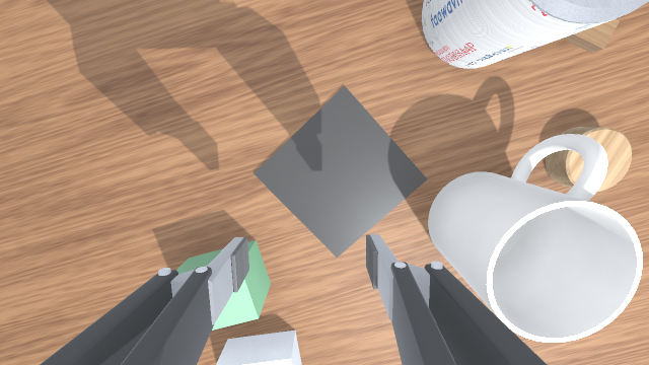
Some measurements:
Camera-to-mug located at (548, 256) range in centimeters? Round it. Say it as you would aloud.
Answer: twenty-one centimetres
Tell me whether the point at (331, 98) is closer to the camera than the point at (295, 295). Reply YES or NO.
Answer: YES
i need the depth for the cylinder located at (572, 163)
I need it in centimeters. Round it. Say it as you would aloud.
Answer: twenty-one centimetres
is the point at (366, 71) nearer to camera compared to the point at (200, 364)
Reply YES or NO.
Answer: YES
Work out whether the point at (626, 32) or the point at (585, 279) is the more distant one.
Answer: the point at (626, 32)
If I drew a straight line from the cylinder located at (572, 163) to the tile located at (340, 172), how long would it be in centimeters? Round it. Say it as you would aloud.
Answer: seventeen centimetres
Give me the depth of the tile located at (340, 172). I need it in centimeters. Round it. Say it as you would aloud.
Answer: twenty-four centimetres
